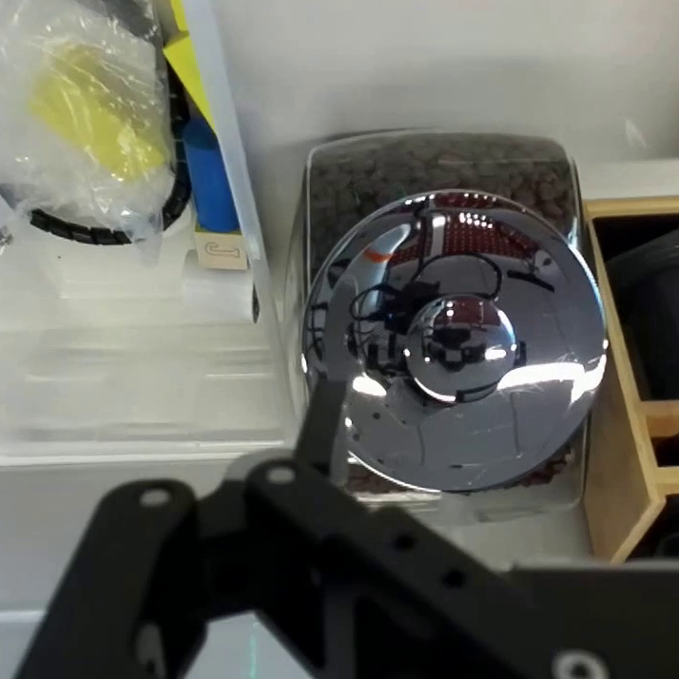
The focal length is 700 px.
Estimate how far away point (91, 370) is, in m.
0.504
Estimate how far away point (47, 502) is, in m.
0.474
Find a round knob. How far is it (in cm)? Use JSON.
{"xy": [458, 338], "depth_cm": 28.2}
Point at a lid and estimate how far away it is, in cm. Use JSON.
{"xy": [455, 297], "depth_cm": 28.4}
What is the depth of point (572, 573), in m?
0.095
